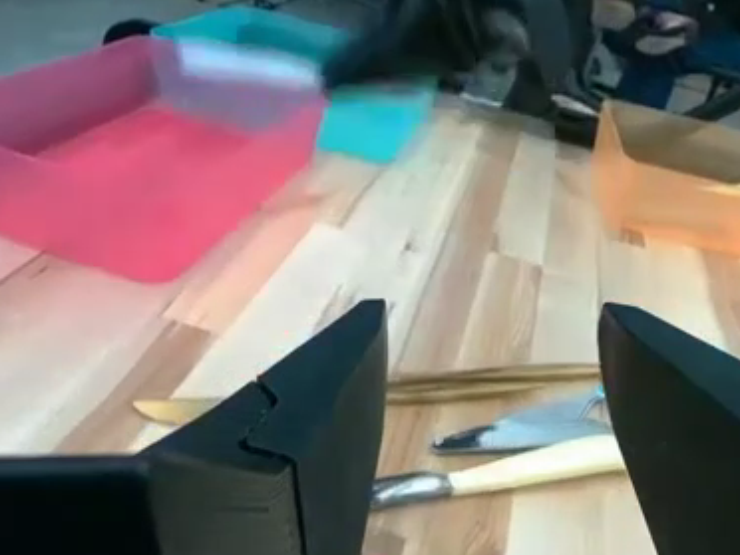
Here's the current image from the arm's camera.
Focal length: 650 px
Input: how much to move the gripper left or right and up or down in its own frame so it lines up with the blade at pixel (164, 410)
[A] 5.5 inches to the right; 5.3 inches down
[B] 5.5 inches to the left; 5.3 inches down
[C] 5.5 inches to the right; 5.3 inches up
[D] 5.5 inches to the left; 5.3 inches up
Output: B
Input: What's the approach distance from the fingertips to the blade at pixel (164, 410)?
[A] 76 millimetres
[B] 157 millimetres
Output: B
